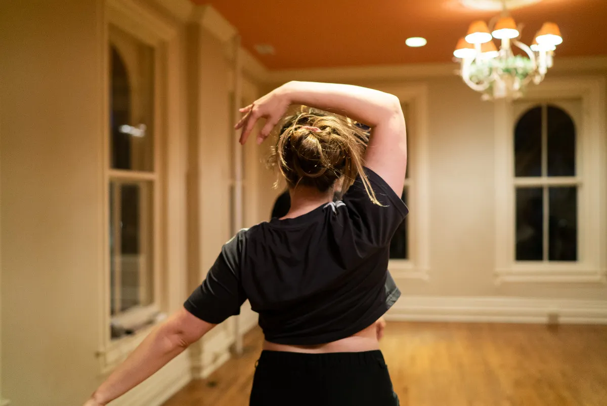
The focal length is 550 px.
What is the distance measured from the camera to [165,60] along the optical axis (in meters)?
3.67

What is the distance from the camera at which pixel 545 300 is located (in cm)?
564

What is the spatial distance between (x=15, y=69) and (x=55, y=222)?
26.8 inches

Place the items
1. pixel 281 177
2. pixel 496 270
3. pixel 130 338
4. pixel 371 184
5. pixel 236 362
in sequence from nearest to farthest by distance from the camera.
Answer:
pixel 371 184, pixel 281 177, pixel 130 338, pixel 236 362, pixel 496 270

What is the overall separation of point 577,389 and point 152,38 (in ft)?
11.7

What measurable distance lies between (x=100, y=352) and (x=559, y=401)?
2.67 metres

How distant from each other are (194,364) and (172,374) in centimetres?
30

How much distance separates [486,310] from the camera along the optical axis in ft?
18.7

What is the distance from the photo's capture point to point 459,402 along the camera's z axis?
337cm

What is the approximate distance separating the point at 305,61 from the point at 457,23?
5.53ft

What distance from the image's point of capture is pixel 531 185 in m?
5.83

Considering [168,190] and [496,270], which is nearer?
[168,190]

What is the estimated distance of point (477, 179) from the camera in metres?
5.79

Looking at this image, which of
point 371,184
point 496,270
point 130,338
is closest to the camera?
point 371,184

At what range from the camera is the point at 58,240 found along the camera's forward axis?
2.51m

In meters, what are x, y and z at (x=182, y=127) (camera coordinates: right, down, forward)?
(-0.86, -0.53, 3.89)

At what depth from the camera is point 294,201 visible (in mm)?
1088

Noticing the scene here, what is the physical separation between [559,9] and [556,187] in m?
2.43

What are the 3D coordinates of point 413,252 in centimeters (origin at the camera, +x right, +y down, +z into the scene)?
(119, 53, 596)

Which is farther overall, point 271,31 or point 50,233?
point 271,31

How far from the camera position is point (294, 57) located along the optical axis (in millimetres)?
5344

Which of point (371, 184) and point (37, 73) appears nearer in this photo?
point (371, 184)

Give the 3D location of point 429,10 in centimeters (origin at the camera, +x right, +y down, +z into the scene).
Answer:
(90, -138, 395)
